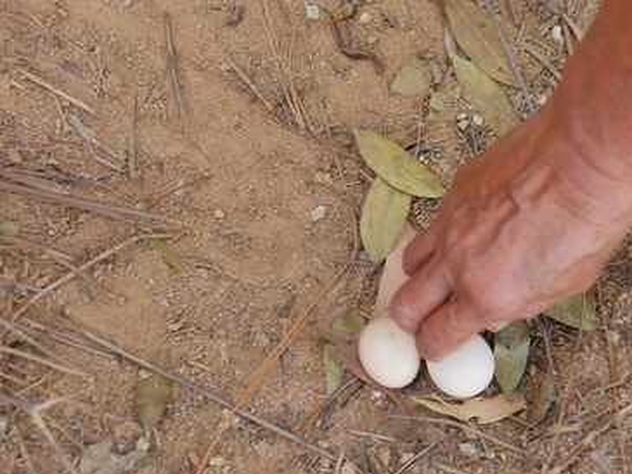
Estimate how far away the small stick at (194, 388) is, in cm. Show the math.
Opposite edges: (77, 330), (340, 458)
Actual size ≈ 16.7 cm
Size in pixels = √((340 - 77)² + (458 - 330)²) = 292 px
Focal length ≈ 1500 px
Distance from the camera = focal length · actual size / size in pixels = 1500 · 16.7 / 292 = 85.8 cm
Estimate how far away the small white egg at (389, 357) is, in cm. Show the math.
Opposite edges: (387, 317), (387, 388)
Actual size ≈ 4.0 cm
Size in pixels = 388 - 317 = 71 px
Distance from the camera = focal length · actual size / size in pixels = 1500 · 4.0 / 71 = 84.5 cm
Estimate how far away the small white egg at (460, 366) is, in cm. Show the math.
Opposite edges: (434, 385), (493, 354)
Actual size ≈ 3.8 cm
Size in pixels = √((493 - 434)² + (385 - 354)²) = 67 px
Distance from the camera = focal length · actual size / size in pixels = 1500 · 3.8 / 67 = 85.1 cm
